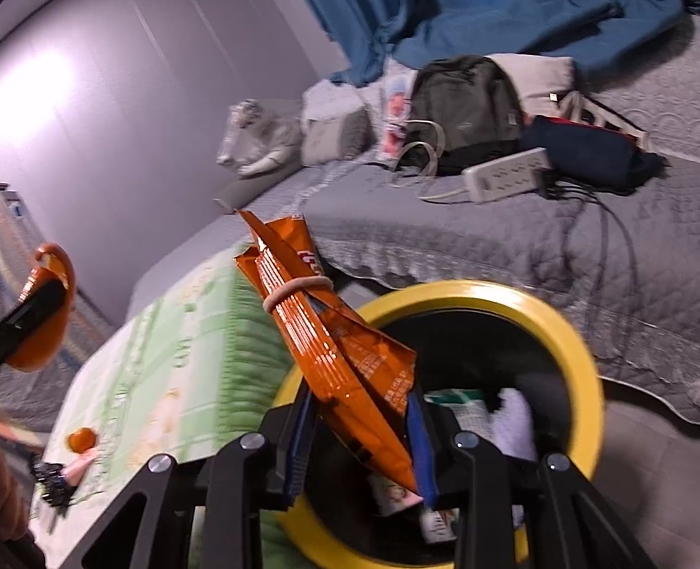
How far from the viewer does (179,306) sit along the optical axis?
516 millimetres

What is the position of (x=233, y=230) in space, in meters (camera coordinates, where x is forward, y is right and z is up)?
(1.406, -0.556, 0.261)

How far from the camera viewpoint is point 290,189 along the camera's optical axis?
60.21 inches

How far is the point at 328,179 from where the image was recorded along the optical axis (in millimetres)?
1317

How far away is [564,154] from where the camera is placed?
0.506 m

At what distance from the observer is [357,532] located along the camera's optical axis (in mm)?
208

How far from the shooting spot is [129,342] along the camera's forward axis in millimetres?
553

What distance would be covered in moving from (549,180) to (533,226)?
130 millimetres

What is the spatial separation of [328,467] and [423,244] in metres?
0.561

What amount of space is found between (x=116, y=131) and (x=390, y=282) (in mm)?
1970

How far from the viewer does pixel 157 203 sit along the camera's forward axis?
1727mm

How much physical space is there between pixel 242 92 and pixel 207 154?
527mm

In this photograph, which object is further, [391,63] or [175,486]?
[391,63]

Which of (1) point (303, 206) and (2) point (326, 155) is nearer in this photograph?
(1) point (303, 206)

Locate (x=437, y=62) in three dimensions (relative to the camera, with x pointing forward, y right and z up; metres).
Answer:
(0.861, 0.297, 0.784)

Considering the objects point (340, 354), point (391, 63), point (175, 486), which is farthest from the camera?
point (391, 63)

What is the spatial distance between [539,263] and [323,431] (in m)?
0.448

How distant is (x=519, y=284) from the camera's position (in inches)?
20.68

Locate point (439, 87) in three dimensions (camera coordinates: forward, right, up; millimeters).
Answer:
(834, 280, 639)

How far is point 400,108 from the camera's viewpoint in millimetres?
1053

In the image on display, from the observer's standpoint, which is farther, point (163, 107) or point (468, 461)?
point (163, 107)

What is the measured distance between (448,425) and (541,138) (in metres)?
0.722

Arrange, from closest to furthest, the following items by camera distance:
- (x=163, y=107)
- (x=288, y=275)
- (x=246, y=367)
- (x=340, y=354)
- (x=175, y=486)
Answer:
(x=175, y=486), (x=340, y=354), (x=288, y=275), (x=246, y=367), (x=163, y=107)
